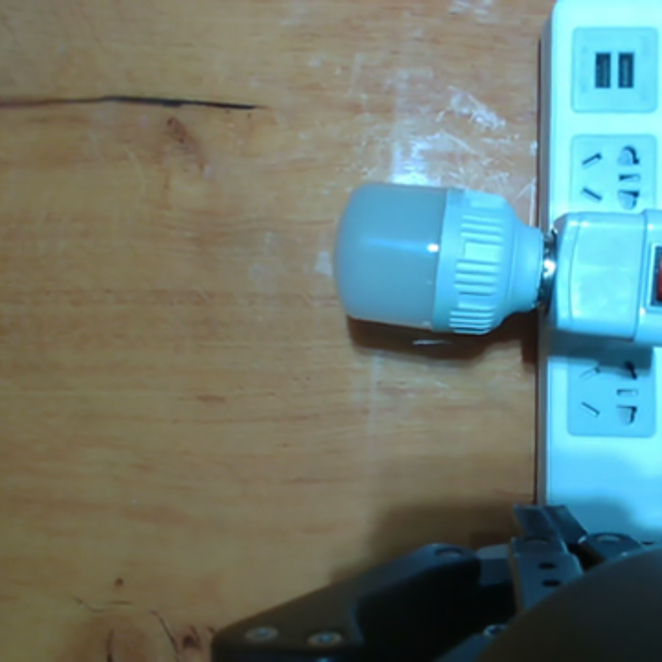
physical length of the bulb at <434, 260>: 3 in.
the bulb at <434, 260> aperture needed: 2 in.
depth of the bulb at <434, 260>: 10 in.
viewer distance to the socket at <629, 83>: 13 in.
